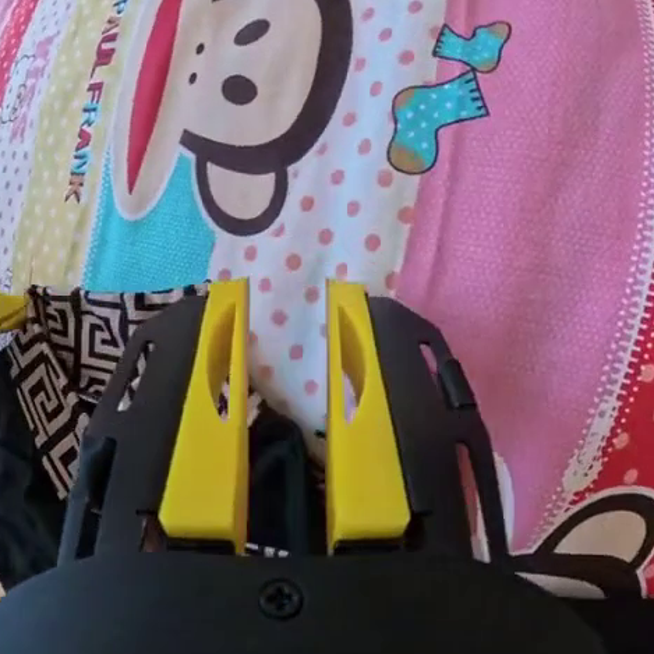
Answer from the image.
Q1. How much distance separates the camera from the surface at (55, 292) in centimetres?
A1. 23.7 centimetres

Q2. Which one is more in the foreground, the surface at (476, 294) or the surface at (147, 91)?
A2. the surface at (476, 294)

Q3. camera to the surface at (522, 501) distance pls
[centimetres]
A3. 15.6 centimetres

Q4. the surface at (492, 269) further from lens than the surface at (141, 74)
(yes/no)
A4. no

